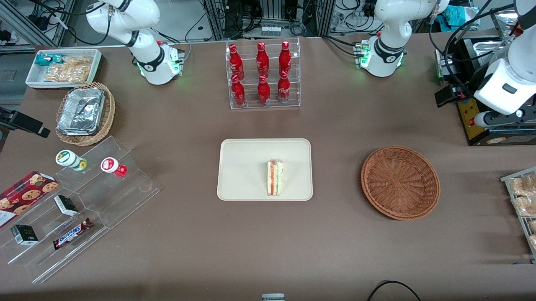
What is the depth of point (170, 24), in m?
2.38
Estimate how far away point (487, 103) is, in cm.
47.0
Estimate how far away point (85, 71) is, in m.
1.28
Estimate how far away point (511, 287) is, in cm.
92.4
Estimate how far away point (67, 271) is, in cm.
100.3
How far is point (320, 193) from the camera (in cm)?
107.3
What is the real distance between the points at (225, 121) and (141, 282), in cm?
69.1
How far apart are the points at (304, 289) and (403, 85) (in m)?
0.96
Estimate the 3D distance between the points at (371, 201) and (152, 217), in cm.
83.5
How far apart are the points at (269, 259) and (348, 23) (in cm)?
203.3
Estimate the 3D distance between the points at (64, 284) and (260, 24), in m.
2.09
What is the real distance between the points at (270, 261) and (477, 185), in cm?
83.7
